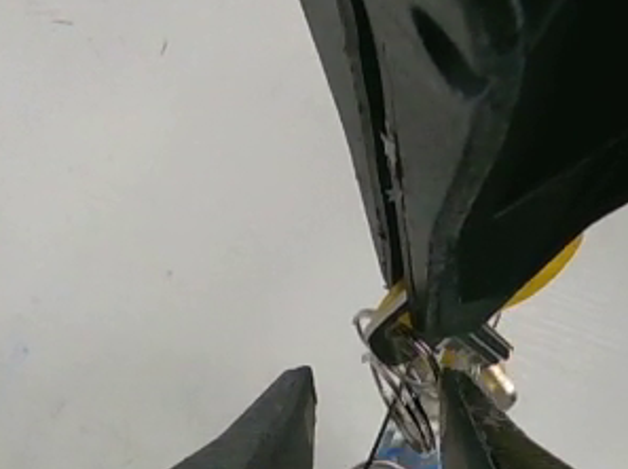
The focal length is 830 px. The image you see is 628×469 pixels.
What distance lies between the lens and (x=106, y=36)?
52.5 centimetres

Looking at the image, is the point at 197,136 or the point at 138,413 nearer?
the point at 138,413

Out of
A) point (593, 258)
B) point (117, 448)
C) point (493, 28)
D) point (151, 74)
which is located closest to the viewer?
point (493, 28)

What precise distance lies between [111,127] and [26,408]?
6.69 inches

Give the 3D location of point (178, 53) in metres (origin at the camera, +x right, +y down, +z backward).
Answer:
(-0.080, -0.108, -0.514)

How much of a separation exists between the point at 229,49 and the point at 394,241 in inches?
16.26

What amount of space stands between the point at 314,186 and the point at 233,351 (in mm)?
105

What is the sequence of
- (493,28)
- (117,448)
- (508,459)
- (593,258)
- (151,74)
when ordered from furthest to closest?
1. (151,74)
2. (593,258)
3. (117,448)
4. (508,459)
5. (493,28)

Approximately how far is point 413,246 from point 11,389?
12.90 inches

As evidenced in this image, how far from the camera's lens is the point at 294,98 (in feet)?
1.610

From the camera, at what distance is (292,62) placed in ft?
1.665

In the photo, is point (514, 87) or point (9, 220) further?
point (9, 220)

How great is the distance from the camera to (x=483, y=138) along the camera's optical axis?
78 millimetres

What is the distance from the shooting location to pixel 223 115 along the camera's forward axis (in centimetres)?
48.5

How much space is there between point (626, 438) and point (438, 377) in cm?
26.9

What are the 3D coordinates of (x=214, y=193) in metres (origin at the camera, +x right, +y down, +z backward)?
(-0.053, -0.021, -0.454)

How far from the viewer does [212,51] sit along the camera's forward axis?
51.4 cm

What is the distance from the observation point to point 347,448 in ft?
1.209

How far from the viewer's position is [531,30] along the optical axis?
6.5 cm

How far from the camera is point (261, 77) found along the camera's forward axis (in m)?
0.502

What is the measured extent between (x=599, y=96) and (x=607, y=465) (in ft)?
1.045

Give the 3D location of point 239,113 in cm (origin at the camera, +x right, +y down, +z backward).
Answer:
(-4.1, -6.9, -48.6)

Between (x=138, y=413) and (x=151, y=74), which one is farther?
(x=151, y=74)
